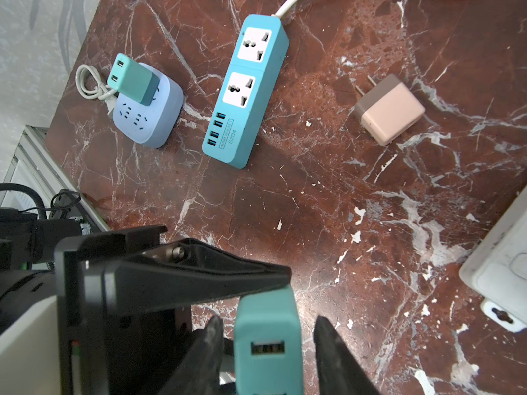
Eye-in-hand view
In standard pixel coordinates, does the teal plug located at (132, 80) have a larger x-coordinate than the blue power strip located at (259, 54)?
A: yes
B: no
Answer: B
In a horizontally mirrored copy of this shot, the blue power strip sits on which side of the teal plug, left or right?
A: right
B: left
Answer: B
